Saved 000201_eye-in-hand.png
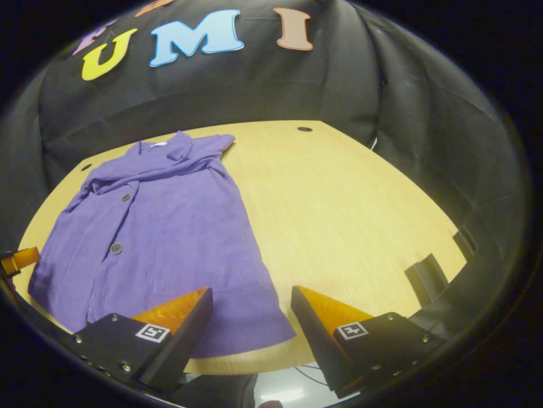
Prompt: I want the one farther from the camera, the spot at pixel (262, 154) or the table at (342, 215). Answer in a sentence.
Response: Depth comparison of the spot at pixel (262, 154) and the table at (342, 215): the farther is the spot at pixel (262, 154).

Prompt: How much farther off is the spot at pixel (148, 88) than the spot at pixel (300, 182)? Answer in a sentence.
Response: How much farther the spot at pixel (148, 88) is than the spot at pixel (300, 182) from the camera: 11.3 cm.

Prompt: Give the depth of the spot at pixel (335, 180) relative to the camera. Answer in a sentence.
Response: The spot at pixel (335, 180) appears at a camera distance of 33.2 cm.

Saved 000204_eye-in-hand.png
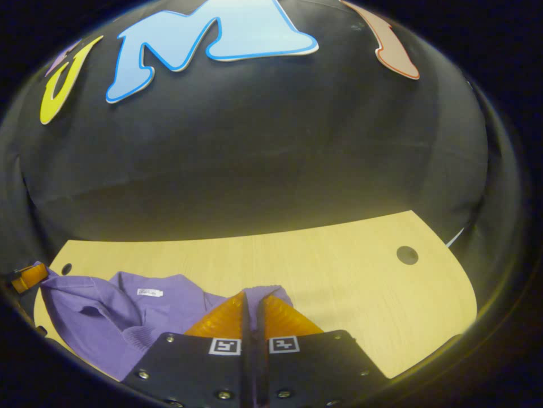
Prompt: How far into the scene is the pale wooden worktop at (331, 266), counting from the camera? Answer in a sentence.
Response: The range from the camera to the pale wooden worktop at (331, 266) is 29.4 cm.

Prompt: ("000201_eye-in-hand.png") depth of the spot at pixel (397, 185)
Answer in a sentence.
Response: The camera is separated from the spot at pixel (397, 185) by 32.9 cm.

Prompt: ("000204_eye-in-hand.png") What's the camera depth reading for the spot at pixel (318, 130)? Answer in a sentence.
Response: The camera depth at the spot at pixel (318, 130) is 25.4 cm.

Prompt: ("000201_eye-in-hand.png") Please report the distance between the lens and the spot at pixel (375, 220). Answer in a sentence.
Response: The spot at pixel (375, 220) is at a depth of 24.9 cm.

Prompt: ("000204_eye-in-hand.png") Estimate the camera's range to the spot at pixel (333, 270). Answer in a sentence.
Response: The spot at pixel (333, 270) has a depth from the camera of 28.5 cm.

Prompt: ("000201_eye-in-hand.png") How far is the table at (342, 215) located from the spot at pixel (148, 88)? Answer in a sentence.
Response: The 3D distance between the table at (342, 215) and the spot at pixel (148, 88) comes to 78.6 cm.

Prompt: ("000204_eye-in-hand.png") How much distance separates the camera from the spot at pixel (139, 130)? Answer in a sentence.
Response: The spot at pixel (139, 130) is at a depth of 22.2 cm.

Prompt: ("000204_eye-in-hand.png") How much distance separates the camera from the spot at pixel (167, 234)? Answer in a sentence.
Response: From where the picture was taken, the spot at pixel (167, 234) is about 36.1 cm away.

